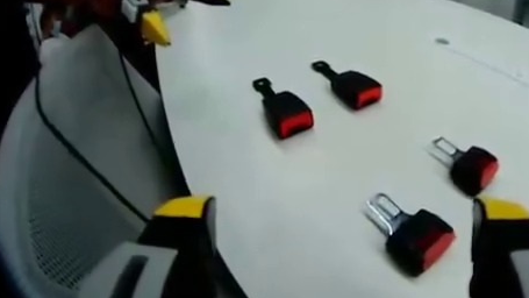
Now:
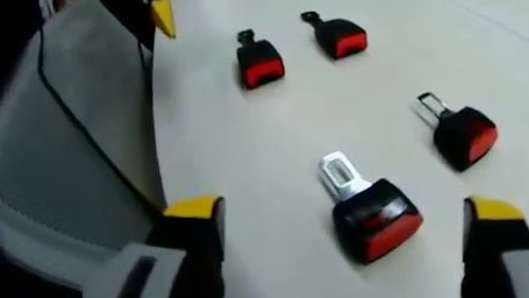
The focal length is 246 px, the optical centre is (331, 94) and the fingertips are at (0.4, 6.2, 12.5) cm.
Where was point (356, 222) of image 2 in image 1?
[408, 245]
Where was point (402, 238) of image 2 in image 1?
[442, 252]
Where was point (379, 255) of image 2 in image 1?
[426, 268]
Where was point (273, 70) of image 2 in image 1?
[304, 121]
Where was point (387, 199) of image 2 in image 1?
[429, 224]
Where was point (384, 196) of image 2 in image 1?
[425, 222]
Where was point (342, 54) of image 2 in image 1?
[361, 105]
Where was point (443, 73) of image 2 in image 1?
[447, 118]
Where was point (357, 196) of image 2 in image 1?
[404, 225]
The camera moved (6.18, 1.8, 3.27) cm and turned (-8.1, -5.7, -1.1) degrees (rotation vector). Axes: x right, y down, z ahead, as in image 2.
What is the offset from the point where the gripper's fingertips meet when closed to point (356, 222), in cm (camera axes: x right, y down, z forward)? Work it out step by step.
Same point in image 1: (408, 245)
Lens distortion: too large to triangulate
Depth ≈ 13.6 cm
Right of the camera ≈ 1.6 cm
Down from the camera ≈ 7.8 cm
Offset = (right, down, depth) - fingertips = (1.6, 7.8, 13.6) - (0.4, 6.2, 12.5) = (1.2, 1.6, 1.1) cm
Between the fingers? maybe
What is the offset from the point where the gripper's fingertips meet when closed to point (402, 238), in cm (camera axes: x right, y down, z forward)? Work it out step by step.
Same point in image 1: (442, 252)
Lens distortion: too large to triangulate
Depth ≈ 13.4 cm
Right of the camera ≈ 4.6 cm
Down from the camera ≈ 9.2 cm
Offset = (right, down, depth) - fingertips = (4.6, 9.2, 13.4) - (0.4, 6.2, 12.5) = (4.2, 3.0, 0.9) cm
Between the fingers? no
